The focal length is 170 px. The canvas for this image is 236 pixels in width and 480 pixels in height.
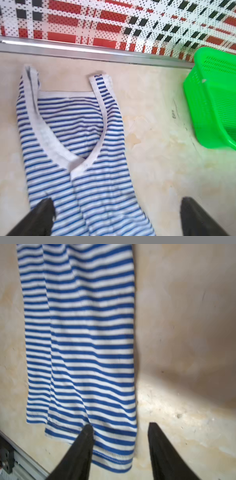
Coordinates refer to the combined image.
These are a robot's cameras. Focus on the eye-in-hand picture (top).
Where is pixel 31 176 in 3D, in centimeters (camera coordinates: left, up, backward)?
(13.6, -8.6, -27.0)

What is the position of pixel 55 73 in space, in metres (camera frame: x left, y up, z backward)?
(0.134, 0.089, -0.359)

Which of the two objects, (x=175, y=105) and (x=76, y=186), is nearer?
(x=76, y=186)

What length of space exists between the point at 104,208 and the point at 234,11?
1.876 feet

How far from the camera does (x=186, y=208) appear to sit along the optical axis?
9.1 cm

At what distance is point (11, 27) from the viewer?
1.196 feet

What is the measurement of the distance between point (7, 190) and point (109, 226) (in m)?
0.167

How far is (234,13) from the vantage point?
476 mm

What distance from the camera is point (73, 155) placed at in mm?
308

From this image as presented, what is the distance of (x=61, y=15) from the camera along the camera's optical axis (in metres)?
0.373

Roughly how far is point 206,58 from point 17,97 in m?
0.463

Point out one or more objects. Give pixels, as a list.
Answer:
- green mesh basket (212,123)

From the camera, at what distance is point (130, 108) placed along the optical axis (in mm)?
398

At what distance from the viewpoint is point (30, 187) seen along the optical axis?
0.265 metres

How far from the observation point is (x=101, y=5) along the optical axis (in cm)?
37.5

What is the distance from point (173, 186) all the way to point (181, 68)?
1.125ft

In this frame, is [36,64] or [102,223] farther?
[36,64]

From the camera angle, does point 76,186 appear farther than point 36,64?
No
